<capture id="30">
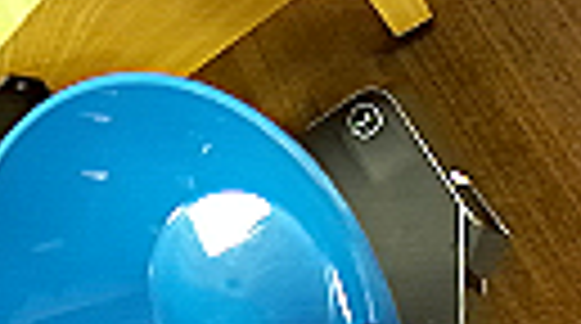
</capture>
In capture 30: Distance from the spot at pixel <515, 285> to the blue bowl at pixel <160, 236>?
32.2 inches

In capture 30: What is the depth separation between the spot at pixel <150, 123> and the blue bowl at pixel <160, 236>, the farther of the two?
1.7 inches

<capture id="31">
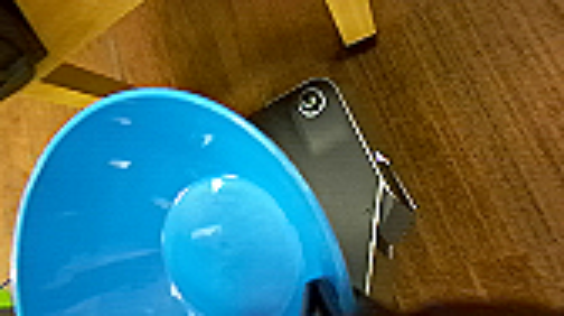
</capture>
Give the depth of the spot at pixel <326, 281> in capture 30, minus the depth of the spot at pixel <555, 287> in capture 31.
-18.4 inches

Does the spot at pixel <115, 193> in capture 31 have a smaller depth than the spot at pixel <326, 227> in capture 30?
No

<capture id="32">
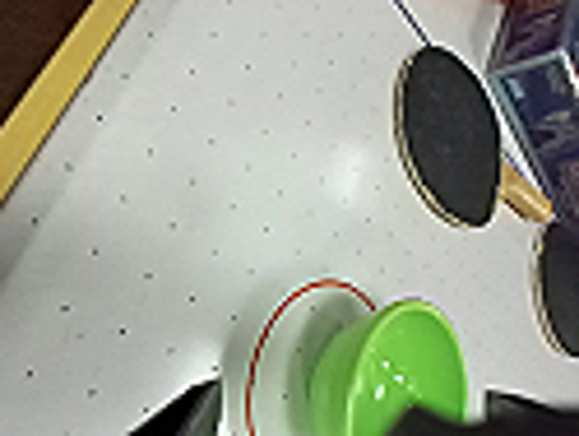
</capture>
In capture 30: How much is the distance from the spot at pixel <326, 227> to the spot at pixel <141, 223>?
4.0 inches

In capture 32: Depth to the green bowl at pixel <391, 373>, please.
10.8 inches

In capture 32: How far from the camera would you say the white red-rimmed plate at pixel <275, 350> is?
9.3 inches

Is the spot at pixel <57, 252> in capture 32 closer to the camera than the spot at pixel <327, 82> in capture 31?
Yes

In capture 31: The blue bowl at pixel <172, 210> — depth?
7.9 inches

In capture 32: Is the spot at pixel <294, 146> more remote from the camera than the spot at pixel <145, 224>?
Yes

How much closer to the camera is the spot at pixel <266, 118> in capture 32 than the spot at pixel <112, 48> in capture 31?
42.0 inches

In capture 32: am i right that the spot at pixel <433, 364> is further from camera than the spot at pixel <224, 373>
Yes

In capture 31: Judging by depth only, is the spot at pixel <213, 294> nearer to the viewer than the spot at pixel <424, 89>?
Yes

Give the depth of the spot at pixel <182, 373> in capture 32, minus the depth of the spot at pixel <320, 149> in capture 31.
-14.5 inches

